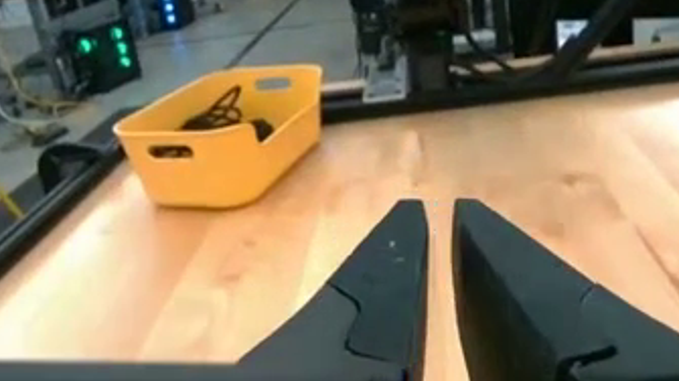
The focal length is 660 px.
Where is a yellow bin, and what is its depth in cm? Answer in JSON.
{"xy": [203, 169], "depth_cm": 55.9}
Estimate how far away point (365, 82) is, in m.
0.827
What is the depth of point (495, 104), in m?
0.737
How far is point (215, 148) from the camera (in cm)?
54.9
